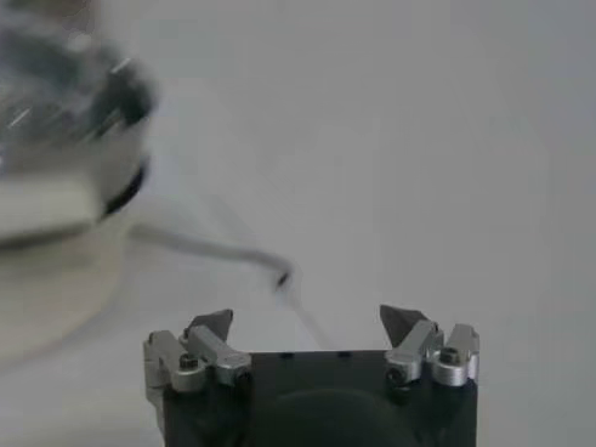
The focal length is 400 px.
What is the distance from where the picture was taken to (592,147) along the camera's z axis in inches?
10.55

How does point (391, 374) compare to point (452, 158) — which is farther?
point (452, 158)

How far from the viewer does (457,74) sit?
32.5cm

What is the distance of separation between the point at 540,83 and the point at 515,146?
46 mm

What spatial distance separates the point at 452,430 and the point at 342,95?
349mm

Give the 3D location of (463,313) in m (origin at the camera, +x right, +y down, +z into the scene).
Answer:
(0.148, 0.081, 0.356)

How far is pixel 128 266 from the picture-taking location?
49.2 centimetres

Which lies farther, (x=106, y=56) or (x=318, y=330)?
(x=318, y=330)

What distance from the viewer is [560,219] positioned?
28.9 cm

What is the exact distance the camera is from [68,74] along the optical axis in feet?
1.340

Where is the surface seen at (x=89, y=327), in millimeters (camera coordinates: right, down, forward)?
(-216, 107, 409)

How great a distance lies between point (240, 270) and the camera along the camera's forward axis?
558 mm

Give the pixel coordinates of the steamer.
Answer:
[17, 111]

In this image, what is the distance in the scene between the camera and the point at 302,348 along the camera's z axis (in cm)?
48.4

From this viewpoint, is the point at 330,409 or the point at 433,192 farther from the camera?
the point at 433,192

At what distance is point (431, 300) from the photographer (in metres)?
0.377

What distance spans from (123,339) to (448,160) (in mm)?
362

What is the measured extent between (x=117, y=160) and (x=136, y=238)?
245 mm
